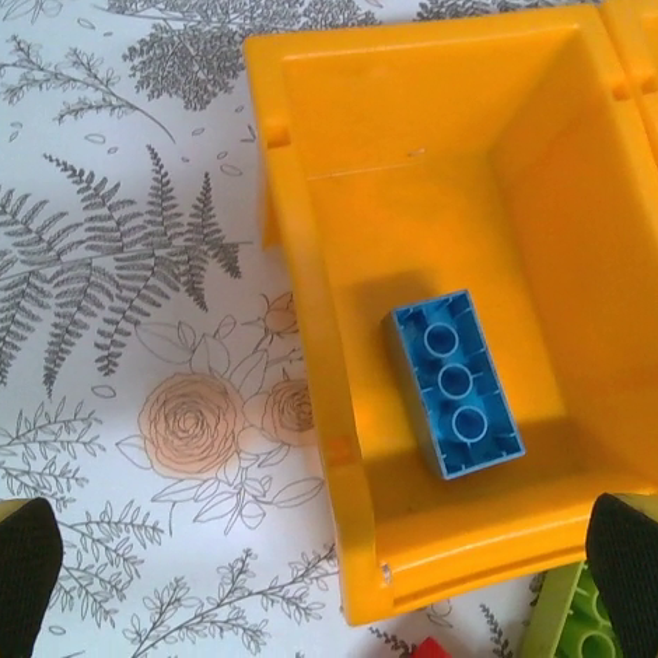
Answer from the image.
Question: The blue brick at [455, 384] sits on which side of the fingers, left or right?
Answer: Right

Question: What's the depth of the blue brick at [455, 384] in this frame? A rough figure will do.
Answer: 20 centimetres

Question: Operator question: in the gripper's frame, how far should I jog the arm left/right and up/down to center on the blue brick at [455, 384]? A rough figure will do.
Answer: 5 centimetres to the right; 4 centimetres down

